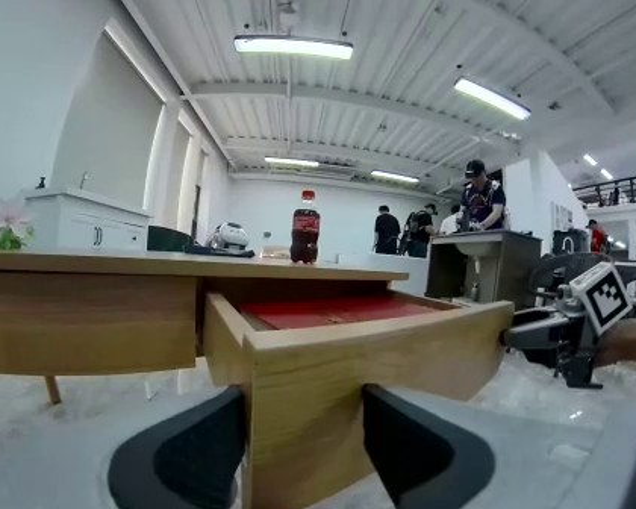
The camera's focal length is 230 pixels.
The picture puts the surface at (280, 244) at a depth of 5.84 m.
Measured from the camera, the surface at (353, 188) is 6.01 m away.
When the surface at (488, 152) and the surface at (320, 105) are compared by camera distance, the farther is the surface at (488, 152).
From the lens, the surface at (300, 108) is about 3.50 m away.
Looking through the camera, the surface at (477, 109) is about 2.85 m away.
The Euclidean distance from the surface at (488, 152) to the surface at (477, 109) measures 1.48 m.
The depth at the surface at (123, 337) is 0.19 m.
